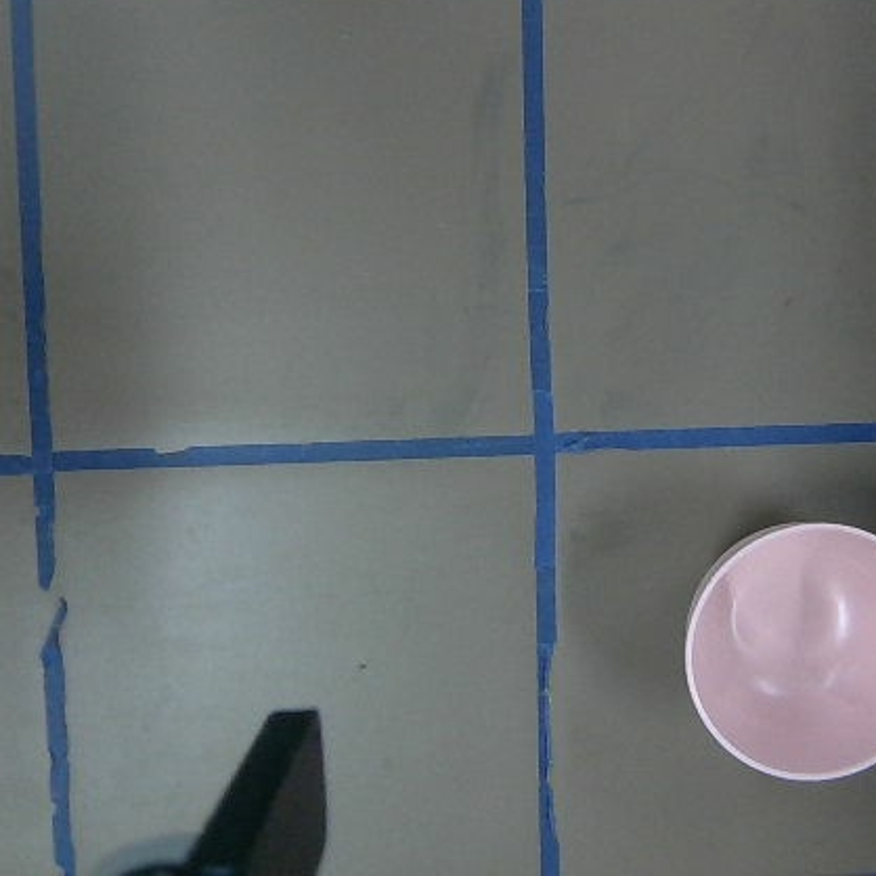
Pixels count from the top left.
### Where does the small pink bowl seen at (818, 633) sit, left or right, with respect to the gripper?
right

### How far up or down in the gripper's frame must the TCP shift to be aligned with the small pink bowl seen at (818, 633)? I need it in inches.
down 4.2

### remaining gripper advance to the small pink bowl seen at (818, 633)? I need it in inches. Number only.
12.6

